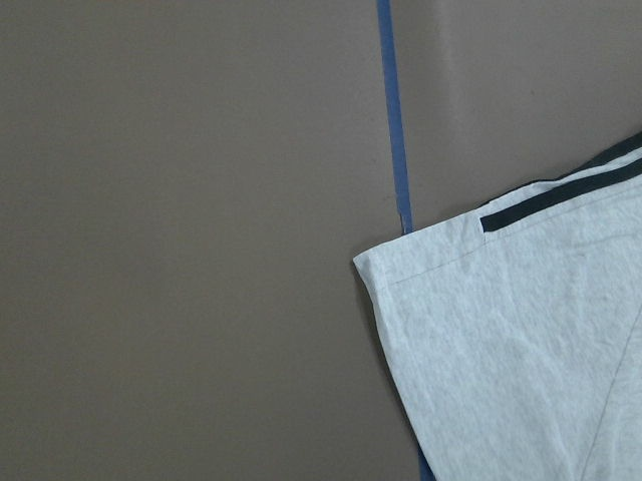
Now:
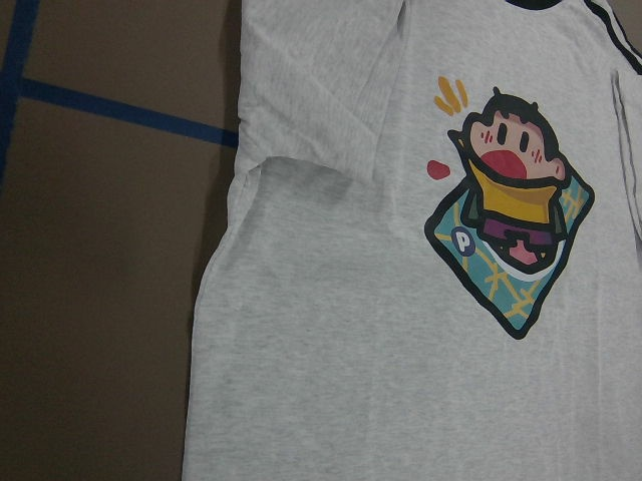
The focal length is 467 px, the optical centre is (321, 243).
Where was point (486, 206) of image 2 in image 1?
out of view
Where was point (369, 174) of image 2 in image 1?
out of view
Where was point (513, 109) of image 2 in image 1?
out of view
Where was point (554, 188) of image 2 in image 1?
out of view
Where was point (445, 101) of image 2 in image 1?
out of view
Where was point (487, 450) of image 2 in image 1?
out of view
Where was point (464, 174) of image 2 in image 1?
out of view
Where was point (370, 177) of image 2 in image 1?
out of view
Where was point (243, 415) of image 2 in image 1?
out of view
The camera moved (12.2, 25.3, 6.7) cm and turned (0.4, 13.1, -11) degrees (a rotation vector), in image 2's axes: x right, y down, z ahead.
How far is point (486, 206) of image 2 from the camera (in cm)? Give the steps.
Match in image 1: out of view, so can't triangulate
Depth by eye ≈ 38.3 cm
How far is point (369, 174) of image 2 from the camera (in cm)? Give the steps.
Match in image 1: out of view, so can't triangulate
Depth by eye ≈ 31.8 cm
